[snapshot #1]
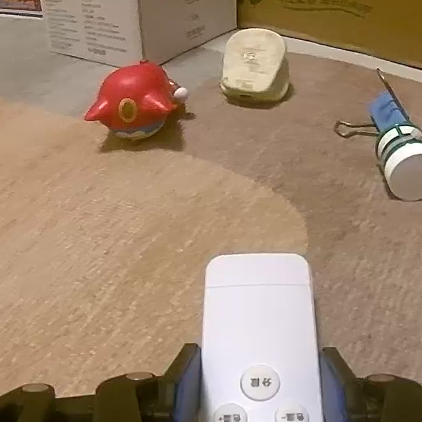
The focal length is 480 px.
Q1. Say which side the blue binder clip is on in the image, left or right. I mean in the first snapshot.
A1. Right

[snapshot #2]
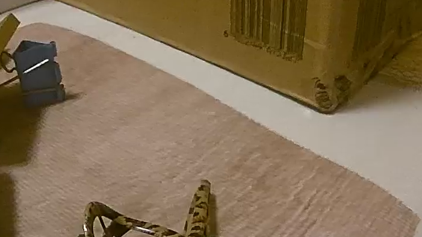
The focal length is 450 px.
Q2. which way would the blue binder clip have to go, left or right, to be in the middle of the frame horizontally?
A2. Right

